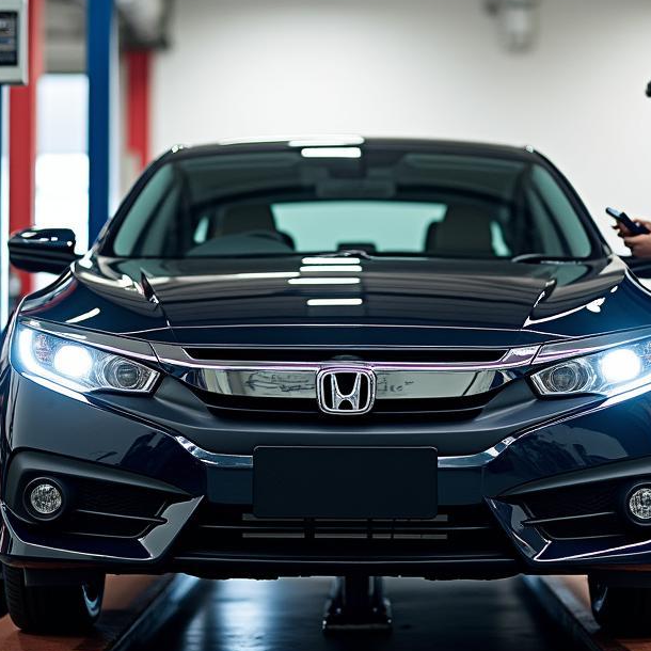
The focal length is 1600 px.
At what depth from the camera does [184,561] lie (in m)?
3.59

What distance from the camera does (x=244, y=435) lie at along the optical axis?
354 cm

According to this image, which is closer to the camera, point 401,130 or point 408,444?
point 408,444

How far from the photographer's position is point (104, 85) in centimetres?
750

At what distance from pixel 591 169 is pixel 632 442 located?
1618 cm

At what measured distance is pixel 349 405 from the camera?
3582mm

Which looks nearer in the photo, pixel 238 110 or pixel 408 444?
pixel 408 444

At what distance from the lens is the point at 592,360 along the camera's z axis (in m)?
3.69

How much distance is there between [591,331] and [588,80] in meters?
16.4

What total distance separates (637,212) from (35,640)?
16.1 metres

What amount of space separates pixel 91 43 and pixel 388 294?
3959 millimetres

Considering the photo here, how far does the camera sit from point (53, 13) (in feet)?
64.4

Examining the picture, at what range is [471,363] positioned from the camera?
362 centimetres

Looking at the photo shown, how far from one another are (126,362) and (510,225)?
1685mm

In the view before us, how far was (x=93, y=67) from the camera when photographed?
746cm

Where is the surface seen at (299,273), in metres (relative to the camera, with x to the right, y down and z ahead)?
(-0.07, -0.13, 4.13)

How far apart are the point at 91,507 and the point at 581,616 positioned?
1633 mm

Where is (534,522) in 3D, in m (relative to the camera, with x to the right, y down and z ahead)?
(0.46, 0.44, 3.58)

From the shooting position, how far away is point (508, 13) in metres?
19.2

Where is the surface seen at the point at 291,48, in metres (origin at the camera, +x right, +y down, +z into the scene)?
(-0.42, -3.43, 19.80)

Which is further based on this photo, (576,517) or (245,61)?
(245,61)
